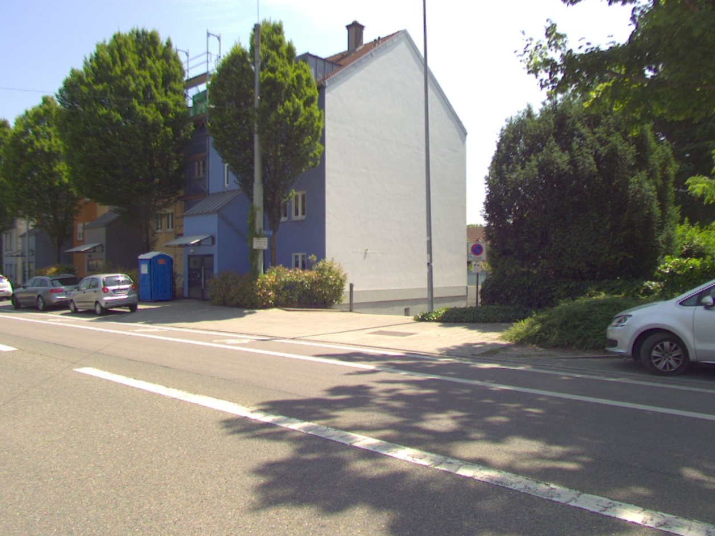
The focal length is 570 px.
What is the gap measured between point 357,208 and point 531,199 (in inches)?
452

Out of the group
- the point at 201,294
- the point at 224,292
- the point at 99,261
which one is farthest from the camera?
the point at 99,261

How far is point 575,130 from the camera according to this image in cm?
1546

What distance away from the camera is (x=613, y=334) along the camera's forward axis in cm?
903

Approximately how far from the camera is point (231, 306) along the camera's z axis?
2224 cm

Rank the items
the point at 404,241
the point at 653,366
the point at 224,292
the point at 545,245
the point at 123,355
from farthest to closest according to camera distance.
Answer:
the point at 404,241 > the point at 224,292 > the point at 545,245 > the point at 123,355 > the point at 653,366

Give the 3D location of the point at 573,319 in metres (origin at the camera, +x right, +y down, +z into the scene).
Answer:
(4.31, 0.99, 11.33)

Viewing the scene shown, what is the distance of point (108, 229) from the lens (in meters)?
32.9

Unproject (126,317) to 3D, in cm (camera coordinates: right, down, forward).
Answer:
(-843, 178, 2072)

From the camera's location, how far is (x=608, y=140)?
1504 centimetres

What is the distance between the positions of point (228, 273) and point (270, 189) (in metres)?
3.64

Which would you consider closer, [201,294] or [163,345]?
[163,345]

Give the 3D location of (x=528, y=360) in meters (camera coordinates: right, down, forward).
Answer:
(2.97, 1.57, 9.91)

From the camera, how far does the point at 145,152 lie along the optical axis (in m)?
28.6

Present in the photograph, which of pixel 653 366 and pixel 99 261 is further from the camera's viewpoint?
pixel 99 261

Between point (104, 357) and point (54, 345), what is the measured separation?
8.01 feet

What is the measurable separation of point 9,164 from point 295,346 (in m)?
31.8

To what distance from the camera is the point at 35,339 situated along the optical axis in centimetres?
1241

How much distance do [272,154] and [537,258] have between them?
1036 cm

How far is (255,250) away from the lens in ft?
70.5

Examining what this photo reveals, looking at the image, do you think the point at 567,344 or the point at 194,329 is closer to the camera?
the point at 567,344

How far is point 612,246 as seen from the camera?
1492cm

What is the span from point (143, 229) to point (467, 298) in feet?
60.2
